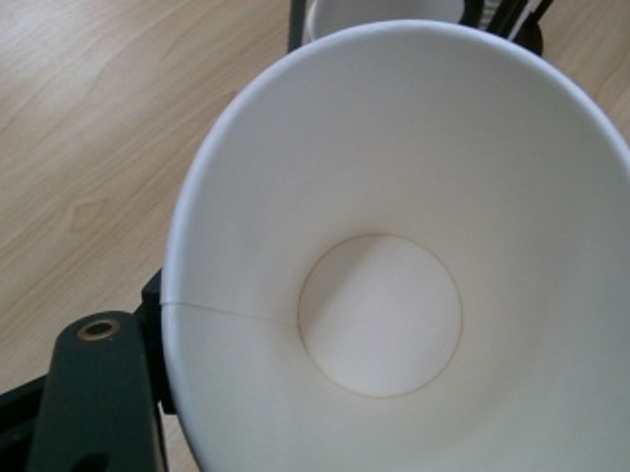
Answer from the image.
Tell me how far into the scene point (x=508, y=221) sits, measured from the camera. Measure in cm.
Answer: 9.5cm
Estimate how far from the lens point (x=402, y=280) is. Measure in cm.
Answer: 13.8cm
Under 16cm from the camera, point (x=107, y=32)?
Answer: no
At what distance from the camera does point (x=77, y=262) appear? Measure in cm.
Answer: 19.9cm
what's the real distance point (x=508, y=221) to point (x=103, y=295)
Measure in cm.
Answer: 17.1cm
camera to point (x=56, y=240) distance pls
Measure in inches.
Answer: 7.9in
